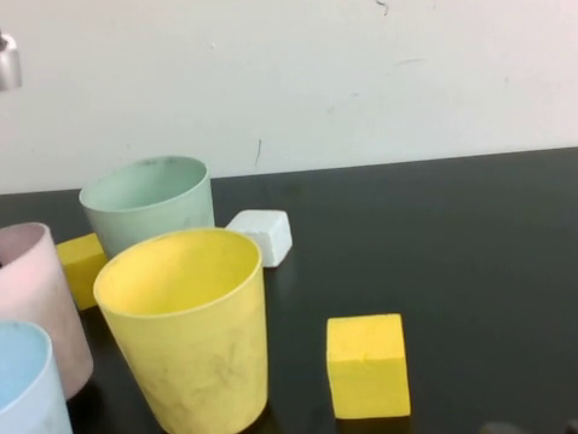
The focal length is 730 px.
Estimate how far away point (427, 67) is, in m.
0.573
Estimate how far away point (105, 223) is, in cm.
41.6
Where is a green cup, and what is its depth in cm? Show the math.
Position in the image: (128, 215)
Edge pixels: (90, 220), (210, 183)
Span in the image = √((210 - 90)² + (220 - 183)²) = 126 px
Physical span ≈ 7.3 cm
Distance from the camera = focal length · physical span / span in the image = 730 · 7.3 / 126 = 42.3 cm
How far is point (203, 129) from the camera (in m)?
0.636
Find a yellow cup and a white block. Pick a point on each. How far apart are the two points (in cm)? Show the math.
Yellow cup: pixel (180, 299), depth ≈ 37.5 cm
White block: pixel (266, 226), depth ≈ 49.4 cm
Difference in the image plane ≈ 6.6 cm
Depth difference = 49.4 - 37.5 = 11.9 cm
Straight-line distance = √(difference in the image plane² + depth difference²) = √(6.6² + 11.9²) = 13.6 cm
